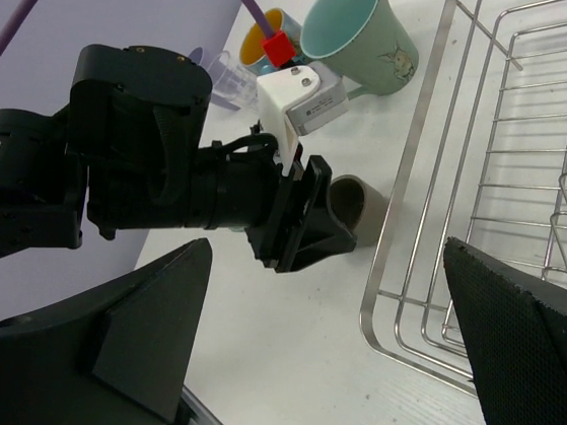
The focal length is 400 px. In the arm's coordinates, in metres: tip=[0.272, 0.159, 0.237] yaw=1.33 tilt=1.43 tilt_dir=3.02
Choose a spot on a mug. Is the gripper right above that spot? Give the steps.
Mug: pixel (333, 32)
Where the gripper would land: (524, 325)
Gap right in the image: about -0.106 m
Gap up in the image: about 0.324 m
Image right, in the arm's axes = (cos(yaw), sin(yaw)) = (cos(1.33), sin(1.33)) = (0.238, 0.971)
Image up, in the arm's axes = (-sin(yaw), cos(yaw)) = (-0.971, 0.238)
Move = gap right * image right + gap up * image up = -0.106 * (0.238, 0.971) + 0.324 * (-0.971, 0.238) = (-0.340, -0.026) m
New position = tip + move = (0.272, 0.159) + (-0.340, -0.026) = (-0.068, 0.133) m
Length of the move = sqrt((-0.340)^2 + (-0.026)^2) = 0.341 m
Lined up (within 0.02 m)? 0.341 >= 0.02, so no
